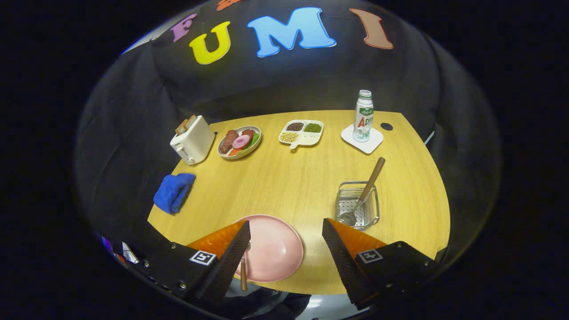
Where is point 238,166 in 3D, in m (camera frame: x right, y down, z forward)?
(-0.176, 0.000, 0.492)

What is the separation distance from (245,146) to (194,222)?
365mm

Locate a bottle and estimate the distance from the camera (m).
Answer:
(363, 116), 0.378 m

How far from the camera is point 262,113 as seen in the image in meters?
0.758

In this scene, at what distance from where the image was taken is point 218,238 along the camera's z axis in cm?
9.6

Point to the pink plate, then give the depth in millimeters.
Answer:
(274,249), 273 millimeters

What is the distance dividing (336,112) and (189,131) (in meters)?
0.659

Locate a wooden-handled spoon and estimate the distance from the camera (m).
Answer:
(363,192), 0.242 m

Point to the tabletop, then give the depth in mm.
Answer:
[302, 178], 403 mm

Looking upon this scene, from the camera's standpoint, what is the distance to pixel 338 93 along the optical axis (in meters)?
0.564

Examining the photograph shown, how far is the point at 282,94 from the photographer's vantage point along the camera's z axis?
0.631m

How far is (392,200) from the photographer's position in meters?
0.285

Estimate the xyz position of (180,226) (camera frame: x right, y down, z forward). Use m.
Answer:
(-0.361, 0.232, 0.350)

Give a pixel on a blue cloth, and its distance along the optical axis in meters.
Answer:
(174, 192), 0.381 meters

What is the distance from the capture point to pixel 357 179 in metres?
0.360

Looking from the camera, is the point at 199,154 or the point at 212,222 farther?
the point at 199,154

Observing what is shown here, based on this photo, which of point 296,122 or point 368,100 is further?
point 296,122

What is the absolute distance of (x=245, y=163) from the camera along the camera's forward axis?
19.47 inches

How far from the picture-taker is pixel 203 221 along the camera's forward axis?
1.167 feet

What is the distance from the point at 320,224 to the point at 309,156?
244 millimetres

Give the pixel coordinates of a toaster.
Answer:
(192, 140)

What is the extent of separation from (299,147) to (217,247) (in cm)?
45.0

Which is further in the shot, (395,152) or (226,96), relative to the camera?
(226,96)
